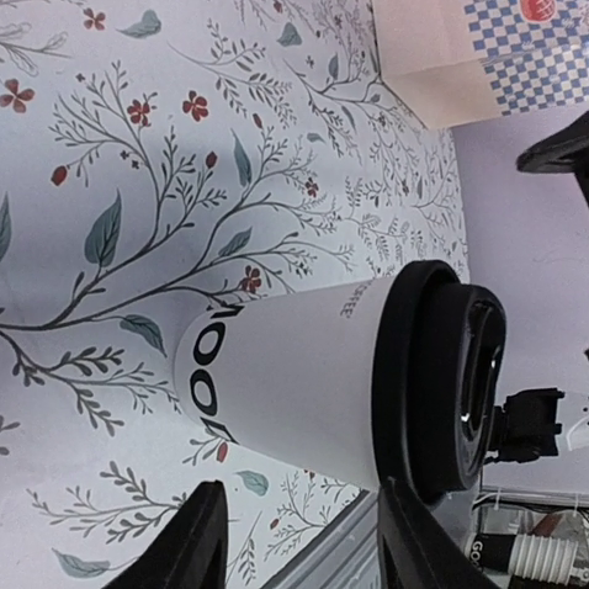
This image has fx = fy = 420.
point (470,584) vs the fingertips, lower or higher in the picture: lower
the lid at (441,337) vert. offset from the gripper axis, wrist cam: up by 28 millimeters
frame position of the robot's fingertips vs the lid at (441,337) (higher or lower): lower
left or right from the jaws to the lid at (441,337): right
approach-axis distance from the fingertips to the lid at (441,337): 30 millimeters
